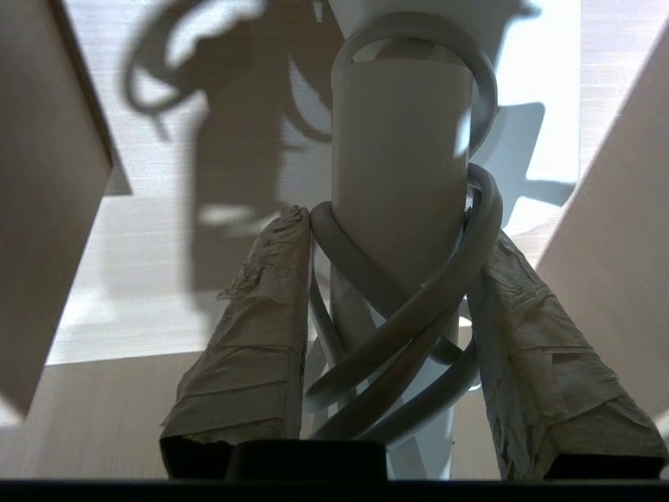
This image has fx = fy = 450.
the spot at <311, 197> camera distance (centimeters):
24.4
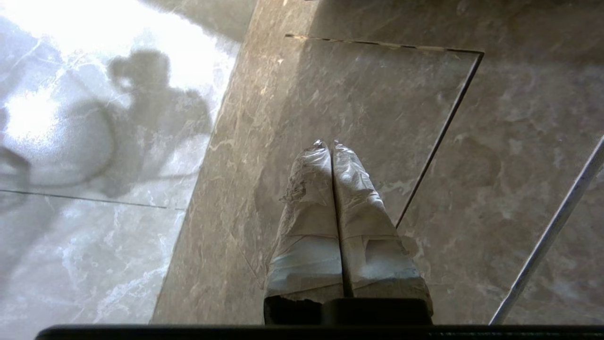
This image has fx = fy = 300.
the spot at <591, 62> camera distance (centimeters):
15.8
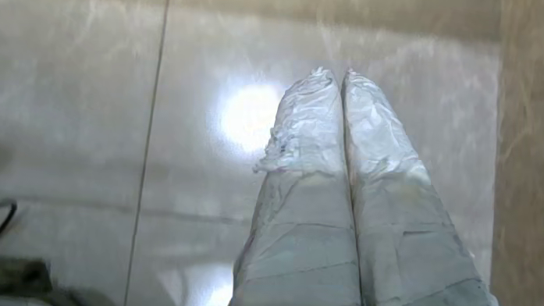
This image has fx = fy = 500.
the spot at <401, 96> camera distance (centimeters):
77.7
